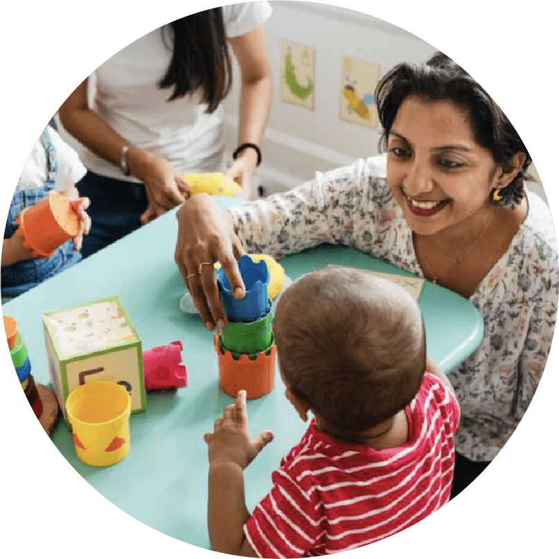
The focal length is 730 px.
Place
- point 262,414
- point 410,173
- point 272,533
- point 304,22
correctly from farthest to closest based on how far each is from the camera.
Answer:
point 304,22 > point 410,173 > point 262,414 > point 272,533

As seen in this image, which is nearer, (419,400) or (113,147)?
(419,400)

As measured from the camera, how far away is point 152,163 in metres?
1.29

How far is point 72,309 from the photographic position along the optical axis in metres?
0.76

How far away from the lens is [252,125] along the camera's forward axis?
1.38 metres

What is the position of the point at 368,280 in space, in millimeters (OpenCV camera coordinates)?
(69, 1, 572)

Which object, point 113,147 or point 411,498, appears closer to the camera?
point 411,498

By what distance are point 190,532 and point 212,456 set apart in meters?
0.07

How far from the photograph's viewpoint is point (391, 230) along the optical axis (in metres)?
1.02

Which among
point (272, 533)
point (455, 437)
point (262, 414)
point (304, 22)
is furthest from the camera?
point (304, 22)

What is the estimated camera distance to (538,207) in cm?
95

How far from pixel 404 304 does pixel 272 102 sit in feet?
3.11

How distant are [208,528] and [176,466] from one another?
75 millimetres

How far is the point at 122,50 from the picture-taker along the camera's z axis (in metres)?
1.27

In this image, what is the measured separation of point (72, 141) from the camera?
131 centimetres

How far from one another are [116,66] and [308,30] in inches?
13.7

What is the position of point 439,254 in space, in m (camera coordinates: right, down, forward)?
(0.22, -0.03, 1.01)

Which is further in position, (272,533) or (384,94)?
(384,94)

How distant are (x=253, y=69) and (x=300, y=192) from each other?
434mm

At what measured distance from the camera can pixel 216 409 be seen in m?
0.75

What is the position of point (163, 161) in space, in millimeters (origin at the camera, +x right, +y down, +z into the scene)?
(-205, -210, 1300)

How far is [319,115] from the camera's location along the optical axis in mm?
1401

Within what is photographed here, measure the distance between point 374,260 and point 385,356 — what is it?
0.47 meters
